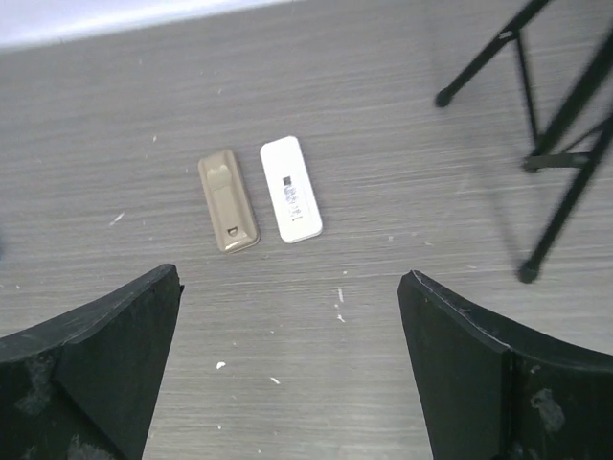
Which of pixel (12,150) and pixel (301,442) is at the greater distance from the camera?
pixel (12,150)
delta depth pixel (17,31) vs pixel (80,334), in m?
approx. 0.61 meters
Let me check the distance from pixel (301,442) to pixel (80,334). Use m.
approx. 0.38 meters
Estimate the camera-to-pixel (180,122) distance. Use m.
approx. 0.57 meters
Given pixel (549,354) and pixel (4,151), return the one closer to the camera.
pixel (549,354)
